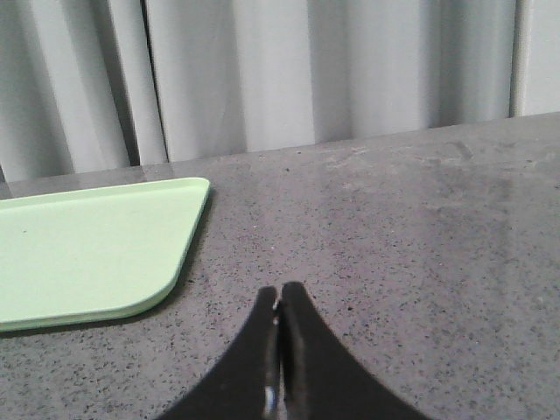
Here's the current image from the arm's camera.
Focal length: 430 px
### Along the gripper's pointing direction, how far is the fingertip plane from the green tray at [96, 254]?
I'd say 24.9 centimetres.

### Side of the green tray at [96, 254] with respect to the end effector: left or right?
Left, judging by the image.

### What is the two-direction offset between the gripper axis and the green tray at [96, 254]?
Shift 16.8 centimetres left and 11.2 centimetres down.

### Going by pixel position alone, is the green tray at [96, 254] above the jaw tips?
Yes.

